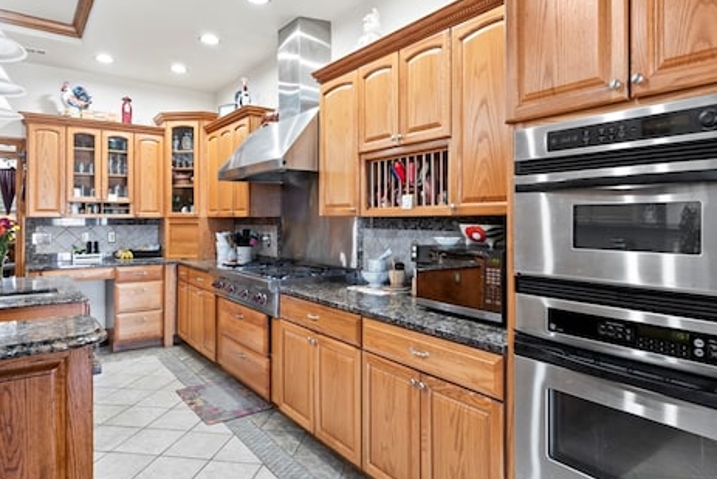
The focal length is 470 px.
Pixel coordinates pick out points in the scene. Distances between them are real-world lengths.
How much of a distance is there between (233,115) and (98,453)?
2.98 metres

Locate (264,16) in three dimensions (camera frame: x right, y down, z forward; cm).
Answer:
(-73, -175, 365)

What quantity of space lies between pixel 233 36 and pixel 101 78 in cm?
215

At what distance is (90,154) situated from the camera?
5.08m

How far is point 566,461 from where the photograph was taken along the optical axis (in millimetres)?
1457

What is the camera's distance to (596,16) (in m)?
1.33

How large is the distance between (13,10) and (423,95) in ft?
12.0

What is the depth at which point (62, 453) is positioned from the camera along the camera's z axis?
1354 millimetres

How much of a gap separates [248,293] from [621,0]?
114 inches

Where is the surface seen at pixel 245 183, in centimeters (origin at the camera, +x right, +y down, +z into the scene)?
(-104, -52, 440)

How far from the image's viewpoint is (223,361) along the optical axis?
399cm

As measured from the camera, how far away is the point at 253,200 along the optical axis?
4.38m

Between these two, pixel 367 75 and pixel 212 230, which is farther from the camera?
pixel 212 230

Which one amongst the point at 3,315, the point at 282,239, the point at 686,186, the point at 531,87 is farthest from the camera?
the point at 282,239

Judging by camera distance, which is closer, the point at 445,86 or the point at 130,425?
the point at 445,86

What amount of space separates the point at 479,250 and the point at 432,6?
5.72ft

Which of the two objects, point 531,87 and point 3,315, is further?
point 3,315

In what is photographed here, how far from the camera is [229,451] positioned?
2.81 meters

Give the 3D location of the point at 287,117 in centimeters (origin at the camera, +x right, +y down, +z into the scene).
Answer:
(-57, -99, 379)

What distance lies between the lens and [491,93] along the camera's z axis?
2042 millimetres

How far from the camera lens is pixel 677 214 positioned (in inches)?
46.4

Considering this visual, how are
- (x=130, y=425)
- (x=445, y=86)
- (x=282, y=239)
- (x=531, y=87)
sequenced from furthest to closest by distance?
(x=282, y=239), (x=130, y=425), (x=445, y=86), (x=531, y=87)

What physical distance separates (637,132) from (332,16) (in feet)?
9.75
